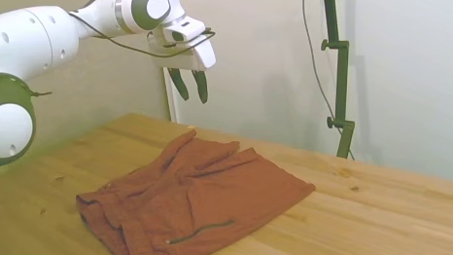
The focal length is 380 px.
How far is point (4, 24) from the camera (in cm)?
54.9
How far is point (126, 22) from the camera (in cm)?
78.4
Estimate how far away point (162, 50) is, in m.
0.95
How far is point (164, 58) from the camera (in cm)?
96.1
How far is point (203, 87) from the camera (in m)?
0.93
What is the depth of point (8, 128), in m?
0.48
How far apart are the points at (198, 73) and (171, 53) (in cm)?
8.4
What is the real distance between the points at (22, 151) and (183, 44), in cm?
44.3
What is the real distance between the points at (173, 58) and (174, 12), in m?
0.13
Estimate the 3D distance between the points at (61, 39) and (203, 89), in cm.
41.7
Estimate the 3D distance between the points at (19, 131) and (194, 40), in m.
0.45
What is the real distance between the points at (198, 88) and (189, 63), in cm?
7.1
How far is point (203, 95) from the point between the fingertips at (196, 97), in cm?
3.8
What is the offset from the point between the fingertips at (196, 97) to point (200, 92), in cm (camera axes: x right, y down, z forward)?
0.8, -1.5, -4.2
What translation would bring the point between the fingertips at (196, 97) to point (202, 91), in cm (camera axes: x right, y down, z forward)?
1.3, -1.9, -4.1
